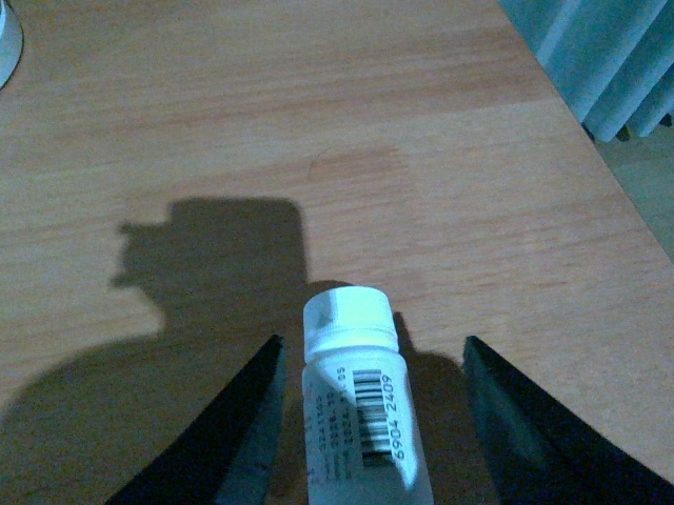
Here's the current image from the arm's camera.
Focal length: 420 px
- depth reading for the medicine bottle seen at (353, 404): 4 inches
